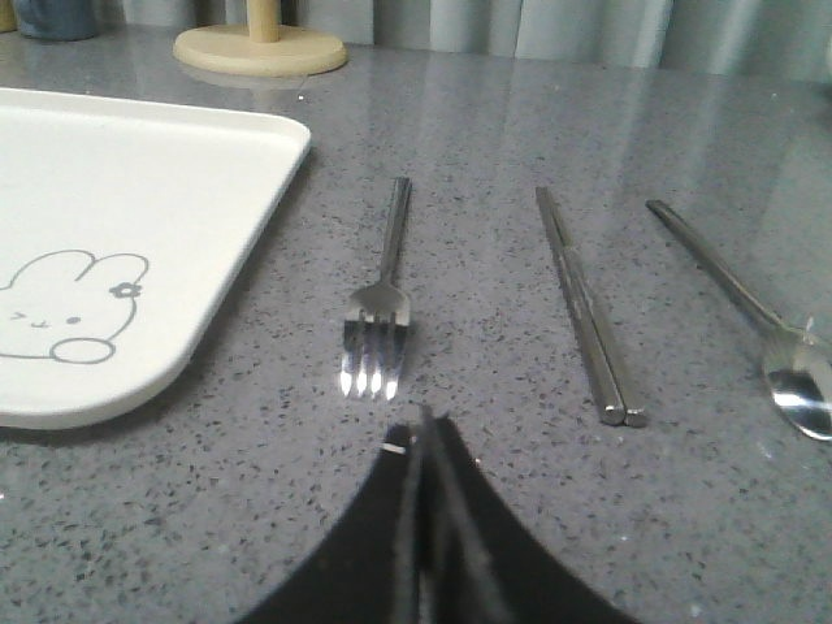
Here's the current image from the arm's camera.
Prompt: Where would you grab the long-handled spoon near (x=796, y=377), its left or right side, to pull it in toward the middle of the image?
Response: left

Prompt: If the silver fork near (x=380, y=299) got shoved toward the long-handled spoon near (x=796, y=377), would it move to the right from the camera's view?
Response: yes

